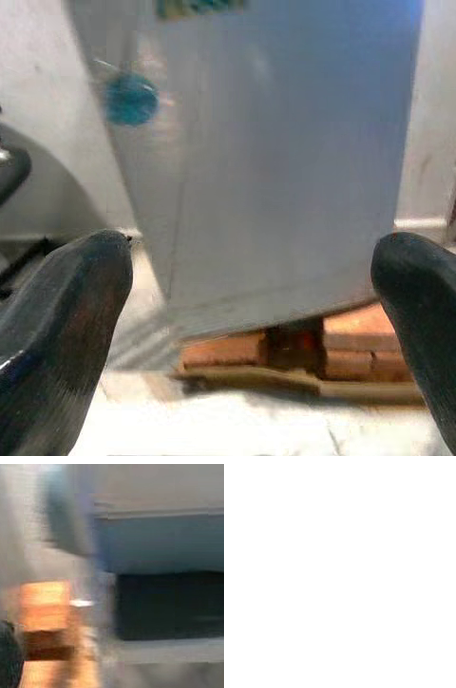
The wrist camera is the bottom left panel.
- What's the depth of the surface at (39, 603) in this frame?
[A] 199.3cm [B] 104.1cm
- [B]
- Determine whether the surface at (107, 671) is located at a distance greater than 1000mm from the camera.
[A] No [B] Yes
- [A]
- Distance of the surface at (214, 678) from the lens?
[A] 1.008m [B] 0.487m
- [A]
